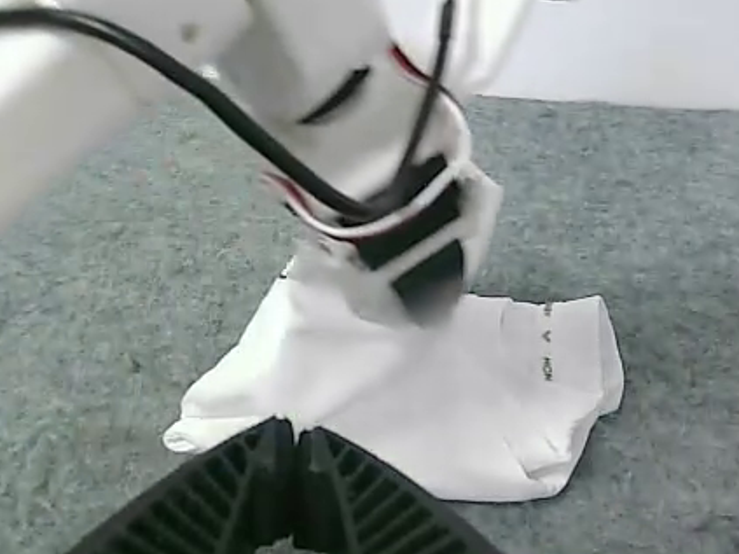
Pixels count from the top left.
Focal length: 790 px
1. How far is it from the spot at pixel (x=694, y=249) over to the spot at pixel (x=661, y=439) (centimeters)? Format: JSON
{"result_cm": 13.7}
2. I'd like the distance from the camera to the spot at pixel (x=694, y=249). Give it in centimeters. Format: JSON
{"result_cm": 44.1}
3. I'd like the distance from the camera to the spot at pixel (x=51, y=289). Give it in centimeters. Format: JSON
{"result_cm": 46.2}
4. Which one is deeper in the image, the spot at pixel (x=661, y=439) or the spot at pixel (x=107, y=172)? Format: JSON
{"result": "spot at pixel (x=107, y=172)"}
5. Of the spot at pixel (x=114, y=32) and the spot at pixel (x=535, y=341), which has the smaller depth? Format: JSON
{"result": "spot at pixel (x=114, y=32)"}
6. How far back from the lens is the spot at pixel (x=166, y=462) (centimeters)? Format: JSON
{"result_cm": 36.0}
